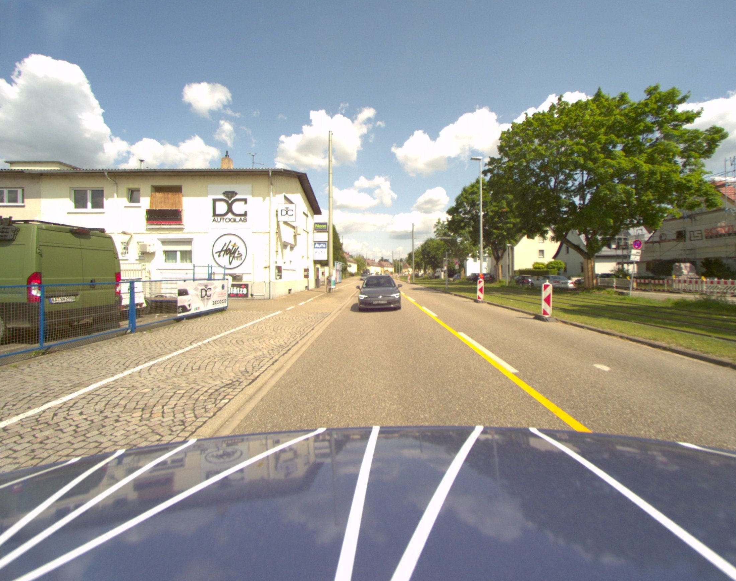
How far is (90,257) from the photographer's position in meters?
7.46

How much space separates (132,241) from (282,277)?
846cm

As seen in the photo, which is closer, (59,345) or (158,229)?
(59,345)

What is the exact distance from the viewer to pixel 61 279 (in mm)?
6780

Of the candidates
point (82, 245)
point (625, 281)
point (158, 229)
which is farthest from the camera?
point (625, 281)

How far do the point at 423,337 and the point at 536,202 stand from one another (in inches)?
837

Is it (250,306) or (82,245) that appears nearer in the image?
(82,245)

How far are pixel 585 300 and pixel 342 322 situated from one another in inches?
595

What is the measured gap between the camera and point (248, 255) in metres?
17.4

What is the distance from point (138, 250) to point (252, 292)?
6736 mm

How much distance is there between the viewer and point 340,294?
2268 centimetres

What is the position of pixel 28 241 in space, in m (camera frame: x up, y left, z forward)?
(0.99, 6.74, 6.24)

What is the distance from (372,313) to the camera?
1266 cm

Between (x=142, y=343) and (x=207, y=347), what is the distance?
1.74 metres

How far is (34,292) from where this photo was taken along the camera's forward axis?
628cm

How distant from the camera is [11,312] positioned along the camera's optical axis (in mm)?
5111

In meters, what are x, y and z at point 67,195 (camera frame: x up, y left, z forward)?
(5.41, 16.97, 17.56)

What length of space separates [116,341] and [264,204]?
11380 millimetres

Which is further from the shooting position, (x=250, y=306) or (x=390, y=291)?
(x=250, y=306)

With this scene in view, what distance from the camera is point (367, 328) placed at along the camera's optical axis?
369 inches

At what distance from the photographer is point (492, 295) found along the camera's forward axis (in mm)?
21243

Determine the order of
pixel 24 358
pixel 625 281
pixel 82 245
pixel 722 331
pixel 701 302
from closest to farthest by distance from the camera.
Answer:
pixel 24 358 → pixel 82 245 → pixel 722 331 → pixel 701 302 → pixel 625 281

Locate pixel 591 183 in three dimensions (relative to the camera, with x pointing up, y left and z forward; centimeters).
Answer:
(748, -1568, 2049)
